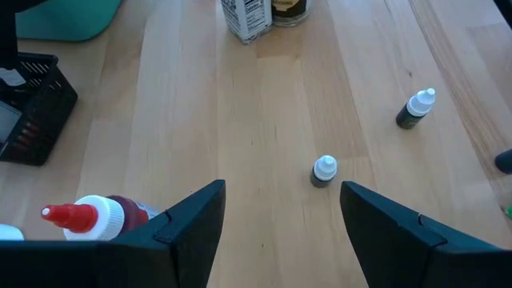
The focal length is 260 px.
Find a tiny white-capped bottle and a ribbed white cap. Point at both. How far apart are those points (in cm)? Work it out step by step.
Tiny white-capped bottle: at (417, 108), depth ≈ 21.9 cm
Ribbed white cap: at (326, 165), depth ≈ 20.0 cm
Offset in the image plane ≈ 9.6 cm
Depth offset = 21.9 - 20.0 = 1.9 cm
Total distance = sqrt(offset in the image plane^2 + depth offset^2) = sqrt(9.6^2 + 1.9^2) = 9.8 cm
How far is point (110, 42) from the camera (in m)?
0.327
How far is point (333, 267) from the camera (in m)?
0.206
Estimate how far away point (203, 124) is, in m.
0.268
